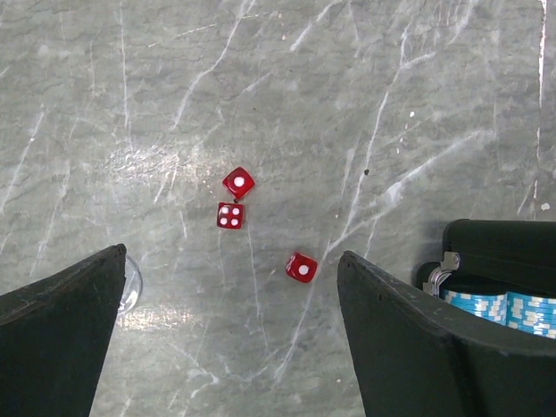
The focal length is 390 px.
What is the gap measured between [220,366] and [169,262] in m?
0.087

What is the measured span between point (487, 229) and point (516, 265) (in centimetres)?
3.0

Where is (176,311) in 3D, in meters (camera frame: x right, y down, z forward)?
(-0.075, 0.076, 0.279)

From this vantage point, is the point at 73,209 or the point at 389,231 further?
the point at 389,231

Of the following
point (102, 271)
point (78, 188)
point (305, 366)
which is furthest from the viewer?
point (305, 366)

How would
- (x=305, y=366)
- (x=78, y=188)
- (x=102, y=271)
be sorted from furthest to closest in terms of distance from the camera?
1. (x=305, y=366)
2. (x=78, y=188)
3. (x=102, y=271)

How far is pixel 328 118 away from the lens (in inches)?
11.38

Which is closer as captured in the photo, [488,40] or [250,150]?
[250,150]

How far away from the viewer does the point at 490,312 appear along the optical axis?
25.9cm

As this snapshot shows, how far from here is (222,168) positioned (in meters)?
0.280

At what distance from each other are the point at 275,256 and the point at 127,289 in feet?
0.365

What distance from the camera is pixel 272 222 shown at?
28.6 cm

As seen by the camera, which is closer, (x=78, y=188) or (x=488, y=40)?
(x=78, y=188)

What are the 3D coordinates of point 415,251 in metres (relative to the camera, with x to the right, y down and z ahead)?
(0.104, 0.033, 0.301)

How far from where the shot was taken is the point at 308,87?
28.6cm

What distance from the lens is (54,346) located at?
0.091 metres

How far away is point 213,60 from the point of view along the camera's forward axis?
0.277 m

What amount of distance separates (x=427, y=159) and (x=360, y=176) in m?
0.053

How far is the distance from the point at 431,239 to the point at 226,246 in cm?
15.6

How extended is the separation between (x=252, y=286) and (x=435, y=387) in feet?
0.715

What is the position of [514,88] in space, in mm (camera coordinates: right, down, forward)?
(179, -91, 307)

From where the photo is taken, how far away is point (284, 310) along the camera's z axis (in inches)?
11.39

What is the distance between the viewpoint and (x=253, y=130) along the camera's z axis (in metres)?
0.282
